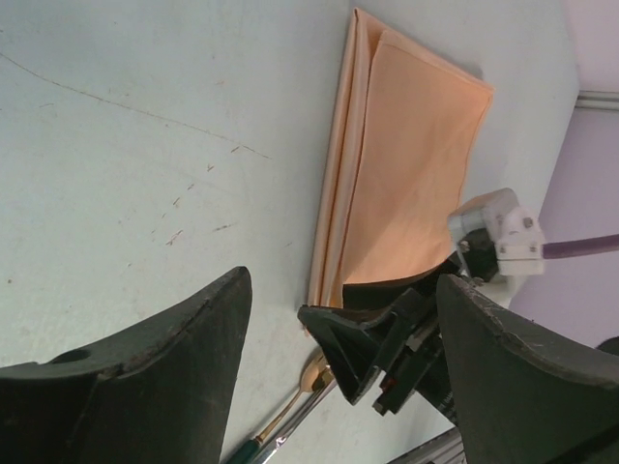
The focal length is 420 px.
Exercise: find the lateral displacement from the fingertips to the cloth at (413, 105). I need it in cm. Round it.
right 6

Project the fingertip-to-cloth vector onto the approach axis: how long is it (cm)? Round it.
24

